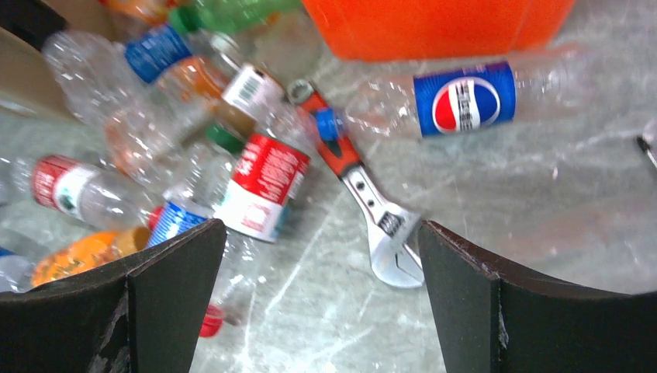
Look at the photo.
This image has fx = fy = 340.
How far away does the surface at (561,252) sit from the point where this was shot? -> 27.0 cm
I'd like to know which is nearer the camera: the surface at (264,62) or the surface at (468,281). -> The surface at (468,281)
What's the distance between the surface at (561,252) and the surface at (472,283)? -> 23.5 cm
